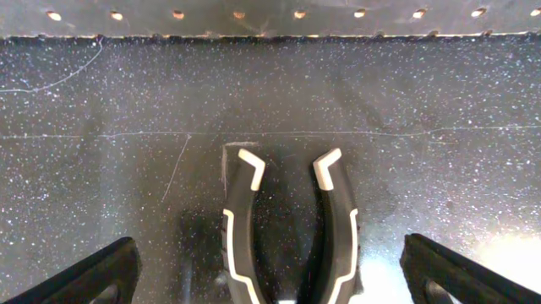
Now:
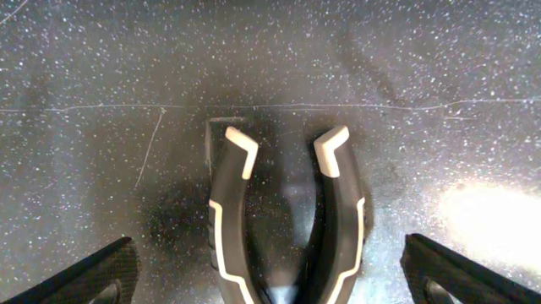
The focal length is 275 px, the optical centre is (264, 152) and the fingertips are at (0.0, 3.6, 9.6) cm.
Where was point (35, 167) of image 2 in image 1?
[85, 181]
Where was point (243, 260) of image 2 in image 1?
[251, 263]
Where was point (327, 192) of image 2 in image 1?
[325, 206]
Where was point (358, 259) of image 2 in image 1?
[354, 265]
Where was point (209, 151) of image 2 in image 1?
[224, 170]
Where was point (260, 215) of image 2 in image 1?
[267, 226]
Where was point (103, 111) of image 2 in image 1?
[142, 137]
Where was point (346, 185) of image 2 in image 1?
[339, 197]
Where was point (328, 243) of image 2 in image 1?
[327, 253]
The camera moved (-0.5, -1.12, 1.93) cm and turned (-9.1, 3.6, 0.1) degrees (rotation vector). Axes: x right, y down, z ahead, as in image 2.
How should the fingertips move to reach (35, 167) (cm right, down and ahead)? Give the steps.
Match in image 1: (85, 181)
Lens distortion: small
Without the rotation = (85, 181) rotated by (9.1, -3.6, -0.1) degrees = (60, 138)
Parallax in y = 138 - 167 = -29 px
Pixels from centre = 138 - 152 = -14 px
Depth = (focal length * move down - pixels from centre * move ahead) / parallax = (275 * (-1.12) - (-14) * 1.93) / (-29) = (-308 - (-27.02)) / (-29) = -280.98 / (-29) = 9.7 cm
Right of the camera = (x - centre x) * depth / focal length = (35 - 264) * 9.7 / 275 = -8.1 cm
Down from the camera = (y - centre y) * depth / focal length = (167 - 152) * 9.7 / 275 = 0.5 cm
From the fingertips = (right, down, depth) - fingertips = (-8.1, 0.5, 9.7) - (0.0, 3.6, 9.6) = (-8.1, -3.1, 0.1) cm
If I closed now, would that point be between the fingertips? no
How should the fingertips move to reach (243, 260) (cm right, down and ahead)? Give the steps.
Match in image 1: (251, 263)
Lens distortion: small
Without the rotation = (251, 263) rotated by (9.1, -3.6, -0.1) degrees = (235, 215)
Parallax in y = 215 - 260 = -45 px
Pixels from centre = 215 - 152 = 63 px
Depth = (focal length * move down - pixels from centre * move ahead) / parallax = (275 * (-1.12) - 63 * 1.93) / (-45) = (-308 - 121.59) / (-45) = -429.59 / (-45) = 9.5 cm
Right of the camera = (x - centre x) * depth / focal length = (243 - 264) * 9.5 / 275 = -0.7 cm
Down from the camera = (y - centre y) * depth / focal length = (260 - 152) * 9.5 / 275 = 3.7 cm
From the fingertips = (right, down, depth) - fingertips = (-0.7, 3.7, 9.5) - (0.0, 3.6, 9.6) = (-0.7, 0.1, -0.1) cm
If I closed now, would that point be between the fingertips? yes
